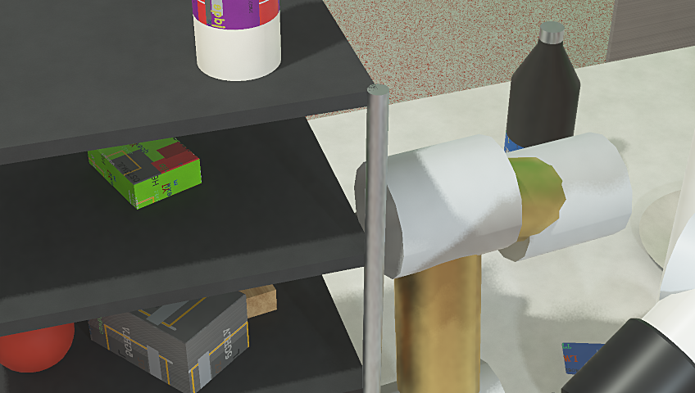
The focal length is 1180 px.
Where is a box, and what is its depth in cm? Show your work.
Location: (147, 169)
Edges: (107, 180), (199, 166)
Apparent size = √((199 - 107)² + (180 - 166)²) = 93 px
Real size ≈ 7.6 cm
Distance = focal length · real size / apparent size = 1180 · 7.6 / 93 = 96.4 cm
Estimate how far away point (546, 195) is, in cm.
104.9
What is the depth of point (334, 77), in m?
0.825
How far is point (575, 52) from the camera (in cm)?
350.9
